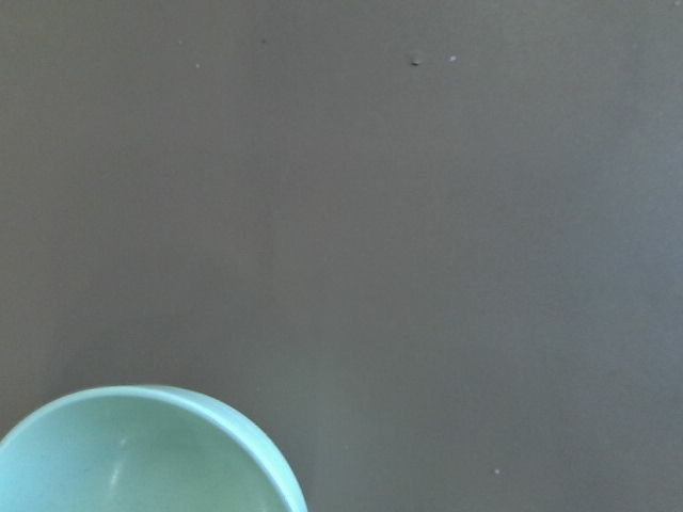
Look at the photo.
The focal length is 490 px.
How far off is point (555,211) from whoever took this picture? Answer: About 21.0 cm.
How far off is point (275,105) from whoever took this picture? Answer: About 22.9 cm.
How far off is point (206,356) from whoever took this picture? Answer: About 23.1 cm.
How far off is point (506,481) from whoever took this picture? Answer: About 21.0 cm.
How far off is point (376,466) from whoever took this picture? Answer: About 21.8 cm.
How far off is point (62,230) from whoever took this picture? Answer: About 24.3 cm.
